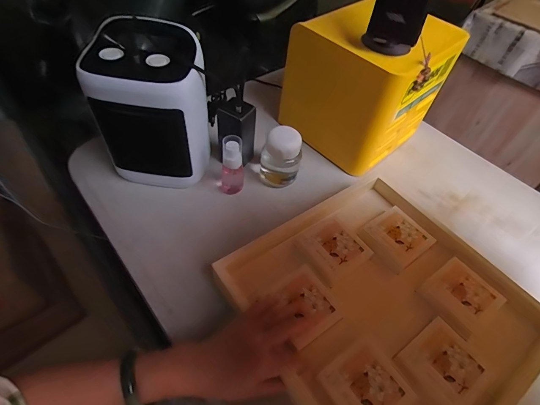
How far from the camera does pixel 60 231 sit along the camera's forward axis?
1.180 m

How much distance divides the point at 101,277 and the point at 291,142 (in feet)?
3.592

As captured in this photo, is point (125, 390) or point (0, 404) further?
point (125, 390)

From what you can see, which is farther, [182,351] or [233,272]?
[233,272]

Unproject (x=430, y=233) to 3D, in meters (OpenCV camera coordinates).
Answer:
(0.264, 0.051, 0.531)

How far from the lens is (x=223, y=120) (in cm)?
56.3

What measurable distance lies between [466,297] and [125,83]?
1.817ft

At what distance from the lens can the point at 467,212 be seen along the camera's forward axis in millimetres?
634

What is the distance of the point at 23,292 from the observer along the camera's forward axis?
2.698 feet

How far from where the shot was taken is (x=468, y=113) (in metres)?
1.611

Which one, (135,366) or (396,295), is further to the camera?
(396,295)

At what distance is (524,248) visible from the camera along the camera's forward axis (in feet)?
1.930

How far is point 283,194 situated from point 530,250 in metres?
0.460

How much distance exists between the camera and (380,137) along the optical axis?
1.951 feet

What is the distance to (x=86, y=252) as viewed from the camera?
1.237 metres

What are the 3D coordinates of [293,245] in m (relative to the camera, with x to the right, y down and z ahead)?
(0.037, 0.067, 0.505)

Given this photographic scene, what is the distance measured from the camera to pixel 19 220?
101.0 centimetres

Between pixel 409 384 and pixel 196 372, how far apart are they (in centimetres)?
24.7

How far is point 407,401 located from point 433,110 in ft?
5.558

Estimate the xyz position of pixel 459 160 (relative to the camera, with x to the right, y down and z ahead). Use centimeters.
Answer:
(42.9, -9.6, 73.2)

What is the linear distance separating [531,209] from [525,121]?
114.0cm

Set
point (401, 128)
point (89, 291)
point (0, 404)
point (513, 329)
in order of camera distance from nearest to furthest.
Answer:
point (0, 404)
point (513, 329)
point (401, 128)
point (89, 291)

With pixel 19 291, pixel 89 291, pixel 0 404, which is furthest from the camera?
pixel 89 291
